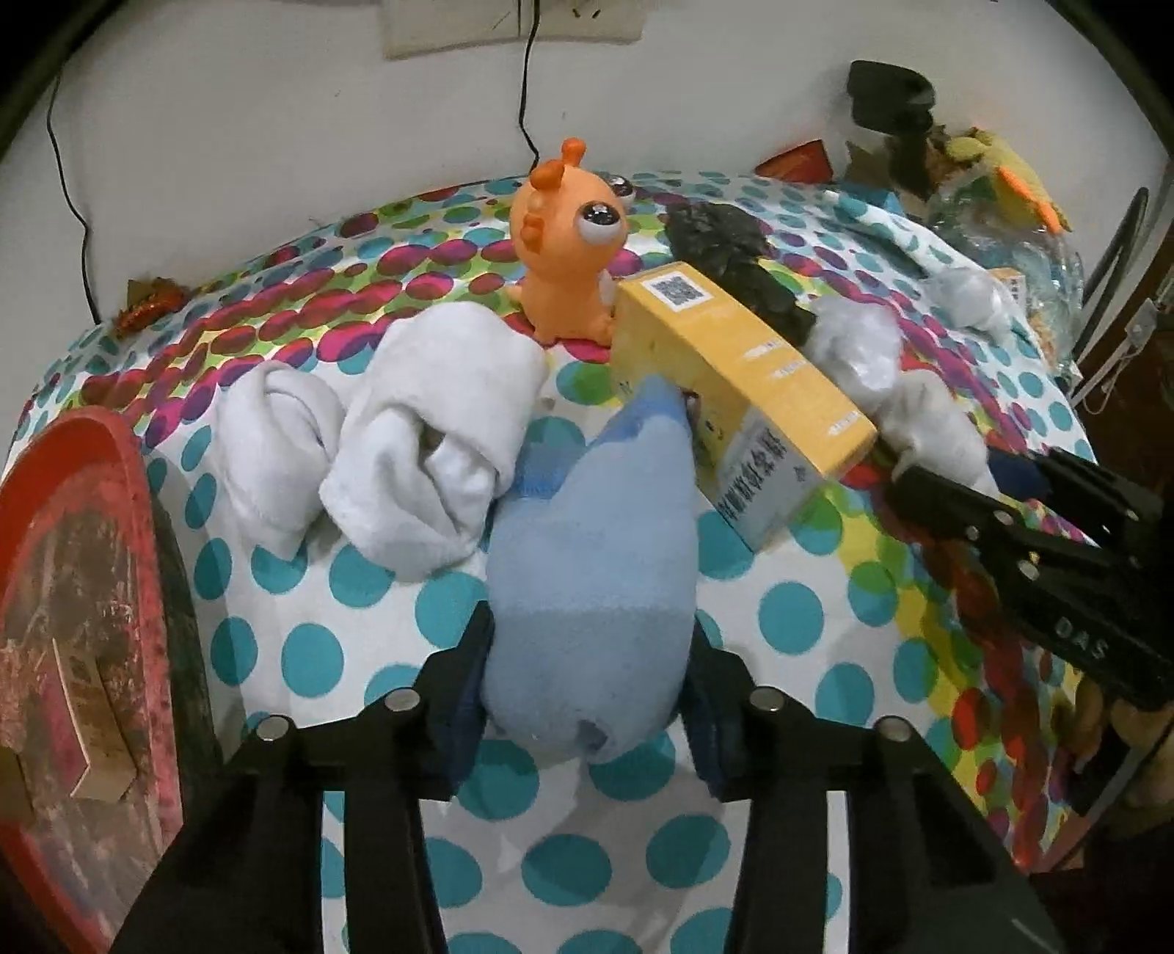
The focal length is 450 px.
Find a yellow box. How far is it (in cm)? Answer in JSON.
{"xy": [776, 432], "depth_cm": 10.6}
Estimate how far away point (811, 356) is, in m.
0.15
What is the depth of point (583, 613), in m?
0.09
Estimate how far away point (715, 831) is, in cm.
10.0
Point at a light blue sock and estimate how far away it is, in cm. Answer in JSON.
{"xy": [593, 544], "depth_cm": 10.3}
